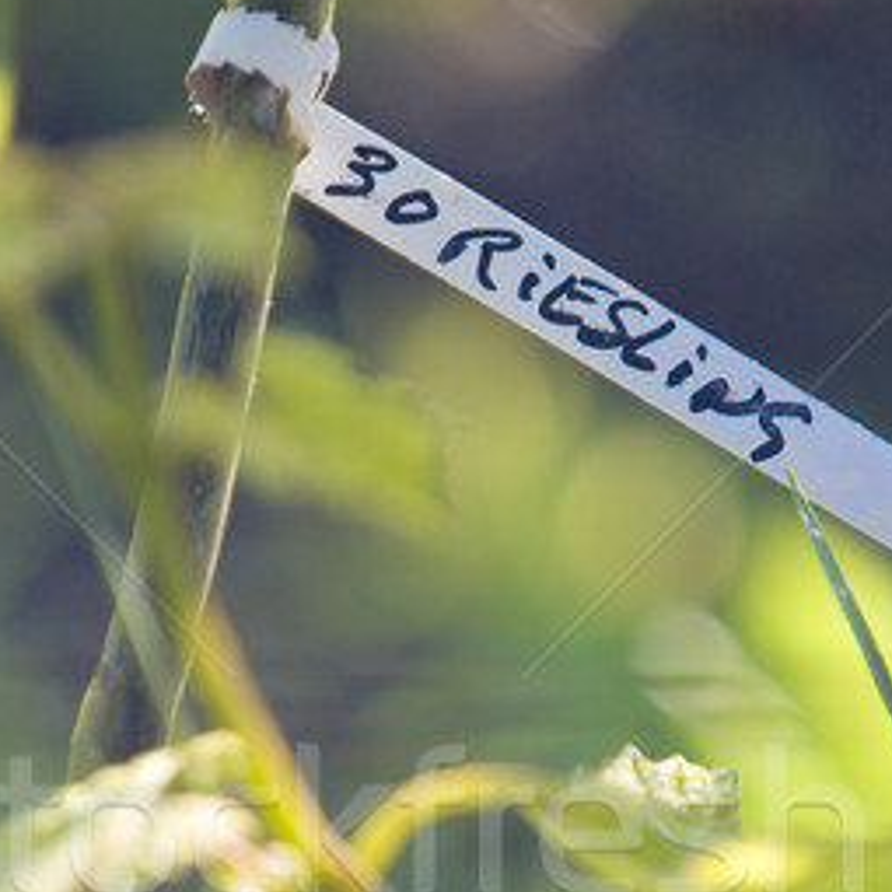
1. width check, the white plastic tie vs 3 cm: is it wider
No
